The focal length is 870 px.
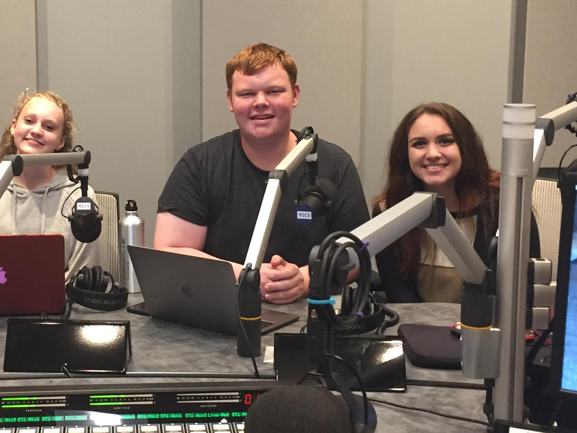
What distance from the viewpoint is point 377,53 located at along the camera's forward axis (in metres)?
3.67

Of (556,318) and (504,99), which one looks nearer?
(556,318)

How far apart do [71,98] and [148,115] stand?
326 mm

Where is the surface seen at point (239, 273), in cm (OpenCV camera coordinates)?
(-11, 13, 200)

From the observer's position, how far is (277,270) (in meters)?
2.14

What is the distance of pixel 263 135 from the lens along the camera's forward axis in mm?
2547

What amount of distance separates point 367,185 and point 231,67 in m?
1.31

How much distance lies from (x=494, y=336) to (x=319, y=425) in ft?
1.80

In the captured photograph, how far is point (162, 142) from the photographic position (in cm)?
359

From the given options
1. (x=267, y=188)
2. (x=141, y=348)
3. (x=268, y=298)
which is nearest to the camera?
(x=267, y=188)

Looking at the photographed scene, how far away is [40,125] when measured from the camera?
8.33ft

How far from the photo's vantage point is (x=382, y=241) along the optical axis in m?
1.22

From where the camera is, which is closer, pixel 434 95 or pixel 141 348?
pixel 141 348

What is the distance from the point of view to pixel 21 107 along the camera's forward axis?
104 inches

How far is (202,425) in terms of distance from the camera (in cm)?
128

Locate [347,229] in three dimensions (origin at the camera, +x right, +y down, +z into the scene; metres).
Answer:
(0.16, 0.04, 2.47)

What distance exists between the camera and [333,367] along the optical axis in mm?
1065

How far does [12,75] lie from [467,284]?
2444mm

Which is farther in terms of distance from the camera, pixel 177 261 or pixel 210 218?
pixel 210 218

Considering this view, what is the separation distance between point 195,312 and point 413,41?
2130 mm

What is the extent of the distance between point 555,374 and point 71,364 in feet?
2.83

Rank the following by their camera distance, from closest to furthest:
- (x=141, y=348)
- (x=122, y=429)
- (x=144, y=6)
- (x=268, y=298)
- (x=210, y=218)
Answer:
1. (x=122, y=429)
2. (x=141, y=348)
3. (x=268, y=298)
4. (x=210, y=218)
5. (x=144, y=6)

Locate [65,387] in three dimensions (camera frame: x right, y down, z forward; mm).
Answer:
(-332, 256, 1281)
